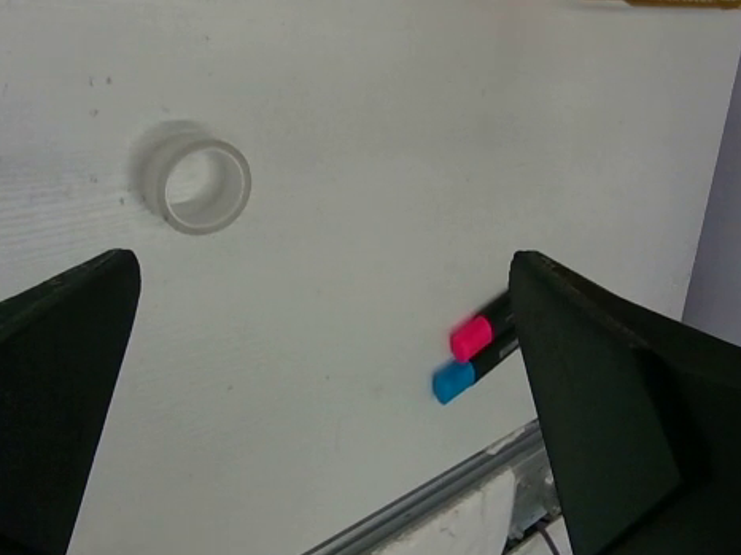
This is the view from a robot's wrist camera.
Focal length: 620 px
what side of the pink highlighter at (474, 334) is the gripper on, horizontally speaking, in this image?
Answer:
left
Please state how far the pink highlighter at (474, 334) has to travel left/right, up/down and forward/back, in directions relative to the camera, to get to the blue highlighter at (450, 382). (Unit: inches)
Answer:
0.8 to the left, 1.5 down and 0.1 back
